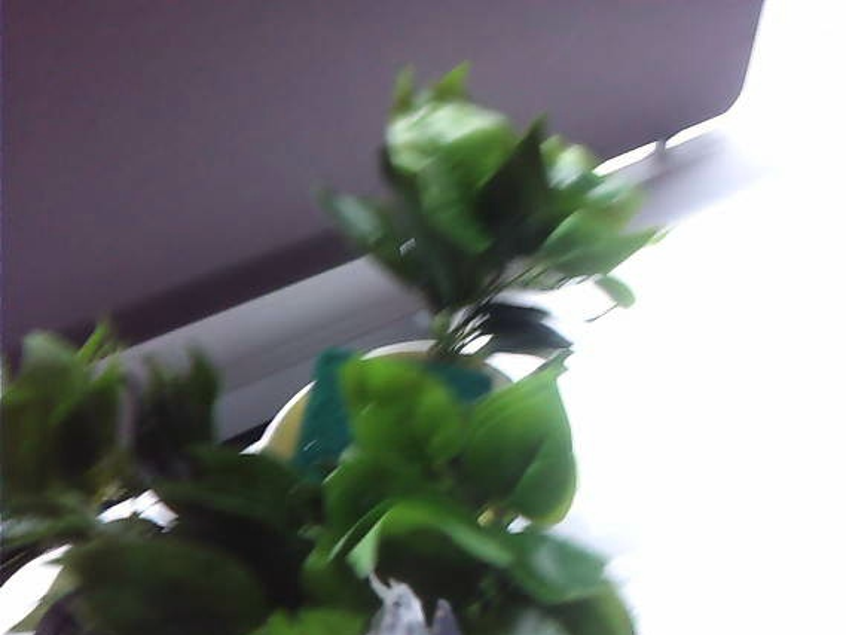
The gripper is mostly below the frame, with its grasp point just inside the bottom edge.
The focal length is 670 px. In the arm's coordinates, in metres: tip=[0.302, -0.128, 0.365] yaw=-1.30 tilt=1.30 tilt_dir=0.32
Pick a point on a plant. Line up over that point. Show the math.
Plant: pixel (494, 211)
Going straight down, the gripper lands: below the image
Offset right in the image ~ -0.004 m
Offset up in the image ~ 0.249 m
Image right, in the arm's axes = (cos(yaw), sin(yaw)) = (cos(-1.30), sin(-1.30)) = (0.267, -0.964)
Image up, in the arm's axes = (-sin(yaw), cos(yaw)) = (0.964, 0.267)
Move = offset right * image right + offset up * image up = -0.004 * (0.267, -0.964) + 0.249 * (0.964, 0.267) = (0.239, 0.070) m
Goal = tip + move = (0.302, -0.128) + (0.239, 0.070) = (0.541, -0.058) m
Distance to move = sqrt(0.239**2 + 0.070**2) = 0.249 m
Lined up before the move (within 0.02 m)? 0.249 >= 0.02, so no
